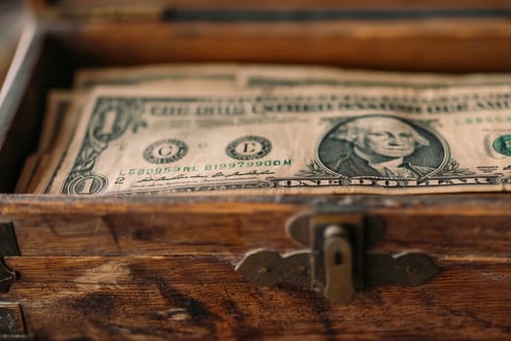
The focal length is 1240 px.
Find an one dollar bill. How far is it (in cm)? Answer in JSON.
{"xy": [356, 138], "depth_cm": 33.4}
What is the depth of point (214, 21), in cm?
36.6
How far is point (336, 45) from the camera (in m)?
0.365
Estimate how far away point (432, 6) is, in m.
0.365
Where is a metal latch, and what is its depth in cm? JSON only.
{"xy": [337, 259], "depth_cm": 29.5}
